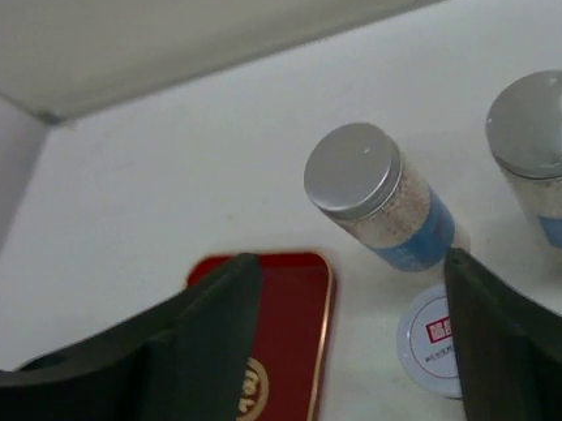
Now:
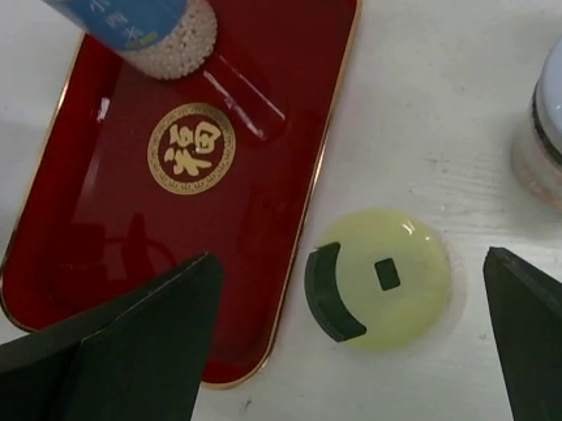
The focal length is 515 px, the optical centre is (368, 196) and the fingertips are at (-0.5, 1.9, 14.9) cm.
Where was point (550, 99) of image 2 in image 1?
[401, 350]
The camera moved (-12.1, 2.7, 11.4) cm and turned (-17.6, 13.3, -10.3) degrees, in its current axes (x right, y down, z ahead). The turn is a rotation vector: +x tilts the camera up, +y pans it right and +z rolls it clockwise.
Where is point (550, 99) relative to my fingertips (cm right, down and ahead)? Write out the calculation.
In image 1: (401, 350)
Lens distortion: small
Without the rotation = (401, 350) rotated by (17.6, -13.3, 10.3) degrees = (268, 181)
Shift in x = 268 - 550 = -282 px
Pixels from centre = 268 - 368 = -100 px
Depth = (focal length · move right - pixels from centre · move ahead) / shift = (515 · (-12.1) - (-100) · 11.4) / (-282) = (-6231.5 - (-1140)) / (-282) = -5091.5 / (-282) = 18.1 cm
Right of the camera = (x - centre x) · depth / focal length = (550 - 368) · 18.1 / 515 = 6.4 cm
Down from the camera = (y - centre y) · depth / focal length = (99 - 196) · 18.1 / 515 = -3.4 cm
From the fingertips = (right, down, depth) - fingertips = (6.4, -3.4, 18.1) - (-0.5, 1.9, 14.9) = (6.9, -5.3, 3.2) cm
Would closing now pinch that exact spot? no
